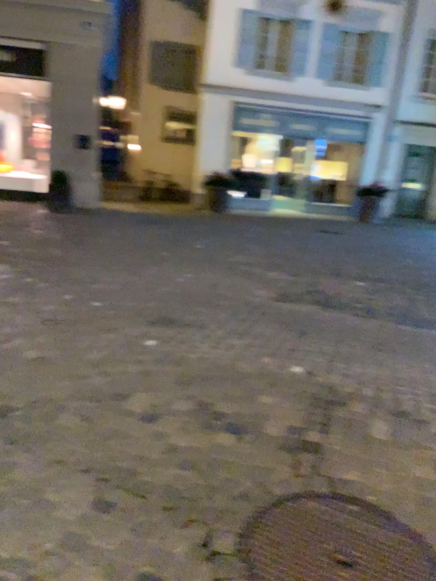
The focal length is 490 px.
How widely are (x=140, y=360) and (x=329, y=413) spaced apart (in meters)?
1.23

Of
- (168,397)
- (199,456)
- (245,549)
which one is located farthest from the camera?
(168,397)

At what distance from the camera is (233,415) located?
8.53 ft

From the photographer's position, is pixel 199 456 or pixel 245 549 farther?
pixel 199 456

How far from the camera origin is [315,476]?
216 centimetres

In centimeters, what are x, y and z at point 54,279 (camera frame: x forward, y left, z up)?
(474, 158, 5)

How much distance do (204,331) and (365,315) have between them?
5.74 ft

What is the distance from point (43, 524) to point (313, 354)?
88.3 inches

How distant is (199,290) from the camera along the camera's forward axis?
489 cm

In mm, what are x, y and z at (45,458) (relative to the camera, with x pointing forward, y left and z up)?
(2123, 748, -760)

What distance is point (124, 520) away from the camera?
181 centimetres

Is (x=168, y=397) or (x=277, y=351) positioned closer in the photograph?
(x=168, y=397)

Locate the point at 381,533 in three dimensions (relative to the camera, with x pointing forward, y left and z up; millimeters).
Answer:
(1860, -628, -952)

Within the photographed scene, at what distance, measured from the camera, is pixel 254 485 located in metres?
2.07

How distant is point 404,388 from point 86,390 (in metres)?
1.96

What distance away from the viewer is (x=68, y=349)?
321 cm

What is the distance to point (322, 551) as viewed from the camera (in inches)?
68.9

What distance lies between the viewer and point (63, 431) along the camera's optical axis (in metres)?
2.33

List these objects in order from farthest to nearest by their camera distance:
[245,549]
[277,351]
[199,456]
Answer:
[277,351]
[199,456]
[245,549]

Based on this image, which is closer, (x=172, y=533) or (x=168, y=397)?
(x=172, y=533)

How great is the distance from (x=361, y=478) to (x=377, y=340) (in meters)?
1.97

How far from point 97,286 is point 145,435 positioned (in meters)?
2.55

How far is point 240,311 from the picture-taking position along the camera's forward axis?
4367 millimetres
